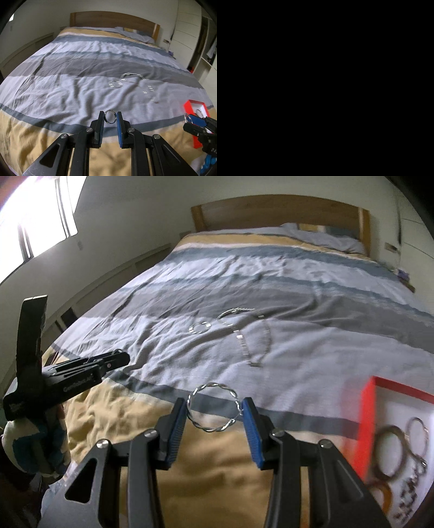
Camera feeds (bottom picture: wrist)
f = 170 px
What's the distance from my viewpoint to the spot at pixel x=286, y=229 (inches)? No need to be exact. Its depth is about 38 inches.
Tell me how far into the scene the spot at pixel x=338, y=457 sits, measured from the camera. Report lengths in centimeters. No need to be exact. Looks like 5 centimeters.
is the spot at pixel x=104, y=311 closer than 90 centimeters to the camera Yes.
